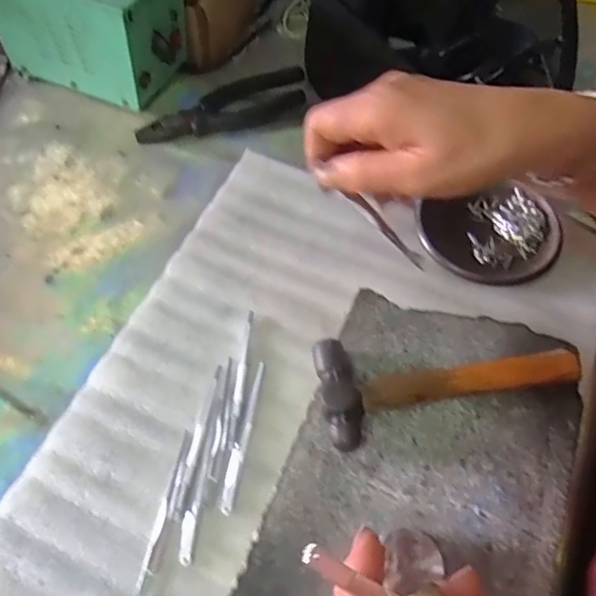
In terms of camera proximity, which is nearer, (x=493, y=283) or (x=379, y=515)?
(x=379, y=515)

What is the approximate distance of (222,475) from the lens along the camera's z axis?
34.3cm

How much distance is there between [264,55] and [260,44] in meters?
0.01

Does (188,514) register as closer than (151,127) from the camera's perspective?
Yes

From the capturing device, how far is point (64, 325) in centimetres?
40.2

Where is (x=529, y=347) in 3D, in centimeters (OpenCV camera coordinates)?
(14.7, 3.2, 33.6)

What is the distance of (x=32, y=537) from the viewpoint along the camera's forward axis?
32.7cm

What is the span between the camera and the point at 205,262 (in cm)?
42.7

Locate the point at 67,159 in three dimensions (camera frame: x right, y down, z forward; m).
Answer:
(-0.210, -0.126, 0.484)

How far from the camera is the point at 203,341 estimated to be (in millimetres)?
392

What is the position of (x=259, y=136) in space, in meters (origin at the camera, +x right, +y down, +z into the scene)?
(-0.036, -0.150, 0.495)

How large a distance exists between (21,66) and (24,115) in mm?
64

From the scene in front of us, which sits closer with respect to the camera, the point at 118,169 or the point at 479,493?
the point at 479,493

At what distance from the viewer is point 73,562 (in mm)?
320

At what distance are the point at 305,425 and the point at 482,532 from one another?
0.11m

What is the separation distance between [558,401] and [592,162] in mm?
137

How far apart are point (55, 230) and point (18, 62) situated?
0.21 metres

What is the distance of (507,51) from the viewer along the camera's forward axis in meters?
0.49

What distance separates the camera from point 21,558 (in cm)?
32.1

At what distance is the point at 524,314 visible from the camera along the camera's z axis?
401 mm

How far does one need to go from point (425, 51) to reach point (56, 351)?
0.41 m

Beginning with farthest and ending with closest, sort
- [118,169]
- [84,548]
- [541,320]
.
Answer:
[118,169]
[541,320]
[84,548]

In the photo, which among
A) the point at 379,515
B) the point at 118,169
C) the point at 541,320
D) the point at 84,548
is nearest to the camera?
the point at 379,515
